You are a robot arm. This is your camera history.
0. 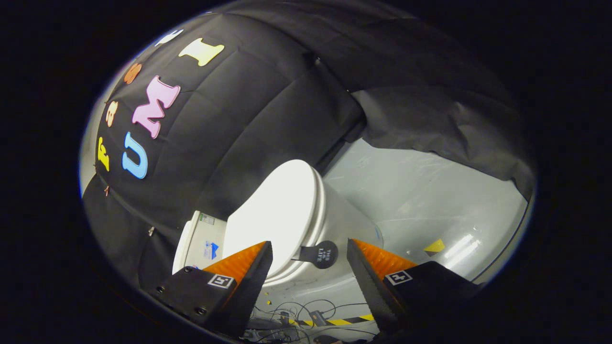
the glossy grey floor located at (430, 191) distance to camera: 471 mm.
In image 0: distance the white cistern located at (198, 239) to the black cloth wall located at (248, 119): 611 mm.
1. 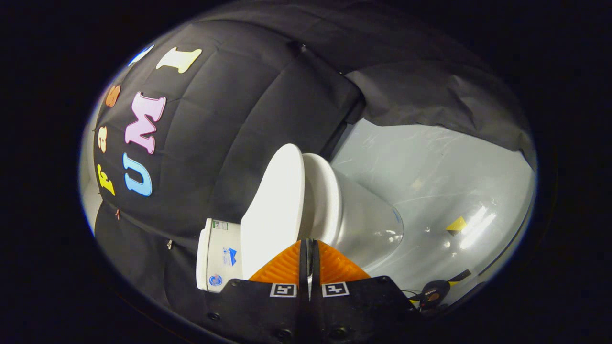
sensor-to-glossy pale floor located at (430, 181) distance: 451 mm.
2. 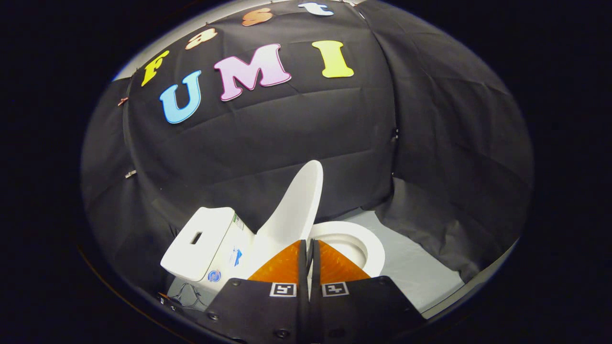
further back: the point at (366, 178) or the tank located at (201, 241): The point at (366, 178).
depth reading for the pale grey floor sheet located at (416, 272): 541 mm.
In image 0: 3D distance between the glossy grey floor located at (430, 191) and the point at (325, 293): 611 mm.
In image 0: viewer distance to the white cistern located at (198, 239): 397 mm.
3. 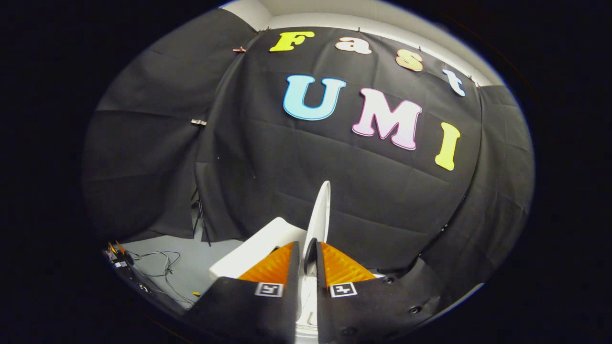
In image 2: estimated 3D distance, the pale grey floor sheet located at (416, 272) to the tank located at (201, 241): 979 mm.
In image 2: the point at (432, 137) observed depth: 602 mm.
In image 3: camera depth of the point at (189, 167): 782 mm.
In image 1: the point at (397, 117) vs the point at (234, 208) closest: The point at (397, 117).
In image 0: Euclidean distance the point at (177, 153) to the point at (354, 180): 985 mm.
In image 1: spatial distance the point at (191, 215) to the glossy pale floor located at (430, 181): 1347 mm.
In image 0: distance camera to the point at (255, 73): 521 mm.
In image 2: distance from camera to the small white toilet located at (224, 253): 346 mm.
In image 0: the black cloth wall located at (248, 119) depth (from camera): 641 mm.
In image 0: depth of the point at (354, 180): 794 mm.
